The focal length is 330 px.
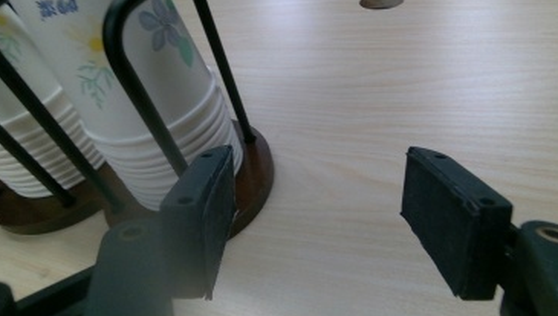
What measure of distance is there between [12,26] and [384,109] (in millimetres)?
230

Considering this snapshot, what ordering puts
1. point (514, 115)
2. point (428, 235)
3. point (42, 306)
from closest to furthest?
point (42, 306) → point (428, 235) → point (514, 115)

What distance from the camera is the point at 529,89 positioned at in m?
0.224

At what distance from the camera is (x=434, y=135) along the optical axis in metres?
0.211

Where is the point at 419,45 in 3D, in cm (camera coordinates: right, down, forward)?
(12.6, -10.1, 28.9)

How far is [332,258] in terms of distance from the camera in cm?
16.6

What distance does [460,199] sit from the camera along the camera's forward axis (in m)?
0.072

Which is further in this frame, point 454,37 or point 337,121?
point 454,37

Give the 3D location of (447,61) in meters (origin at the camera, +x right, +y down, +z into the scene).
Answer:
(0.138, -0.079, 0.264)

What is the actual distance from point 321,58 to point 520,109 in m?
0.161

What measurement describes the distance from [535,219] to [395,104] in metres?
0.114

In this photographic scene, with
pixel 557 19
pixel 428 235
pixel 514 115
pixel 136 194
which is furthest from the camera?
pixel 557 19

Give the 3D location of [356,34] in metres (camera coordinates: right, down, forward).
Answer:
(0.078, -0.123, 0.324)

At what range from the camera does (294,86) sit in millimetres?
280

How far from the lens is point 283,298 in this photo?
0.157 meters

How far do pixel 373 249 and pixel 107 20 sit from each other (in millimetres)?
148

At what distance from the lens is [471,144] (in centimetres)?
20.0

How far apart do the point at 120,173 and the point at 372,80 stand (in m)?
0.195

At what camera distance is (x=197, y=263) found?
71mm

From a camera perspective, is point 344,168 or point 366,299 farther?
point 344,168

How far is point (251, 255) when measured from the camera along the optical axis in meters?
0.176

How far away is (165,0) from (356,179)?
137 millimetres

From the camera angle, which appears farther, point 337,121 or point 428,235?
point 337,121
